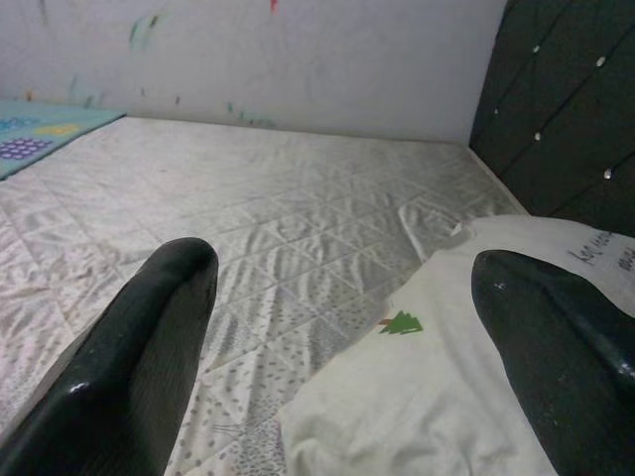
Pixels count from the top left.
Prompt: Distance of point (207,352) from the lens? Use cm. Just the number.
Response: 53.8

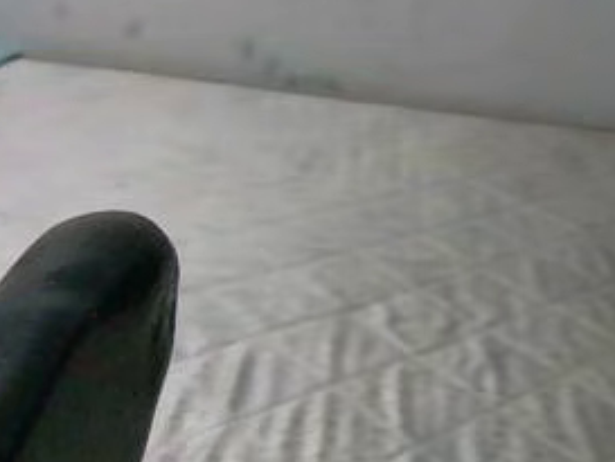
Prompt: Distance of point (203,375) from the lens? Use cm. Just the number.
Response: 77.8

